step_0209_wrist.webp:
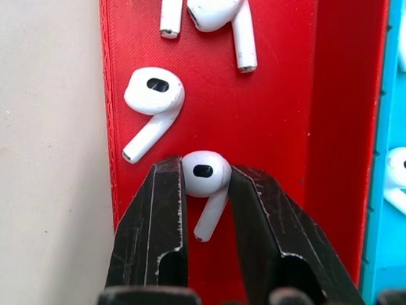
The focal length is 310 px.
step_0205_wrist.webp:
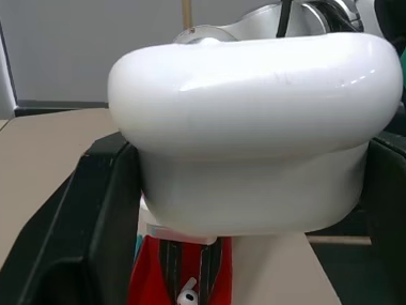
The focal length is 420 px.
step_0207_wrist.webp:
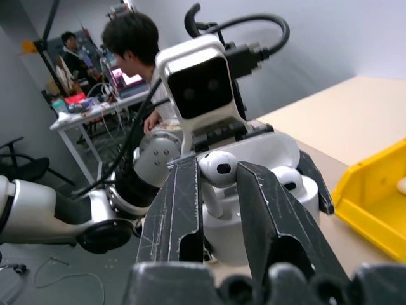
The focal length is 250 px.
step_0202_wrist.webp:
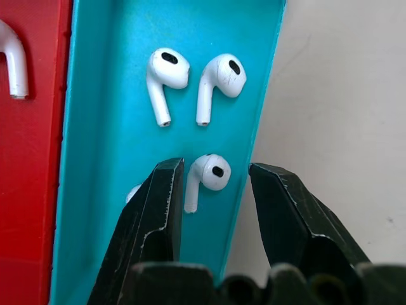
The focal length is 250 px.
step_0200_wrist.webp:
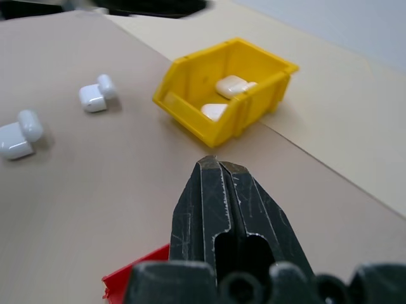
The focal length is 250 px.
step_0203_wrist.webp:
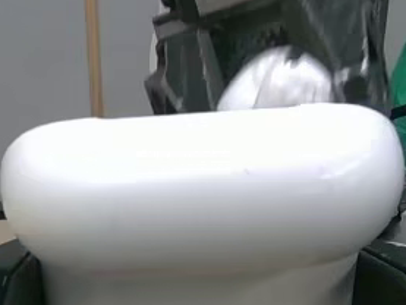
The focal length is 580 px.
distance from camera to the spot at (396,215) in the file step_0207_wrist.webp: 31.6 cm
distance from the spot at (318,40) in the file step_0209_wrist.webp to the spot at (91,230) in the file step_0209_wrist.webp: 11.6 cm
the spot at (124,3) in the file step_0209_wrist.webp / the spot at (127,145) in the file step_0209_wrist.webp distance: 4.9 cm
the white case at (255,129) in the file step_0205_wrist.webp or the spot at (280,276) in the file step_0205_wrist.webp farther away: The spot at (280,276) in the file step_0205_wrist.webp
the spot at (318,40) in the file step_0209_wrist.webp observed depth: 11.7 cm
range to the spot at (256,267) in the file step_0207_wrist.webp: 7.2 cm
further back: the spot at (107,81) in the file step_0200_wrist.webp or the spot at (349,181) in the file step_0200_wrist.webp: The spot at (107,81) in the file step_0200_wrist.webp
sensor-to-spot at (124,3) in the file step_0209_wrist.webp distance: 10.4 cm
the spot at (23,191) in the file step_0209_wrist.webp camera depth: 11.7 cm
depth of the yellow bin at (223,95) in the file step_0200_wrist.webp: 38.6 cm
